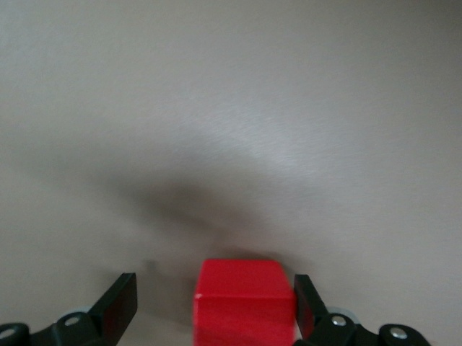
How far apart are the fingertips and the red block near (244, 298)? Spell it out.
four centimetres

